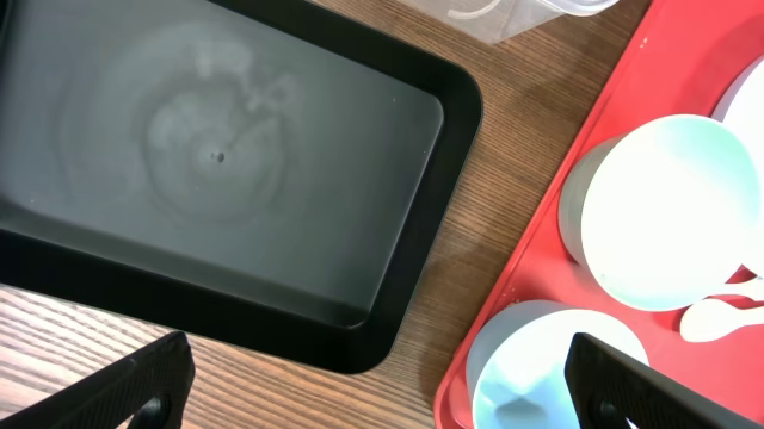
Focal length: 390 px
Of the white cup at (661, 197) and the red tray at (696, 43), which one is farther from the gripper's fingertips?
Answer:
the red tray
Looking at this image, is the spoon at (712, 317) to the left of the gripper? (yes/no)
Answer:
no
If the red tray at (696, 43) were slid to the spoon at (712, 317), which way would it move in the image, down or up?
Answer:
down
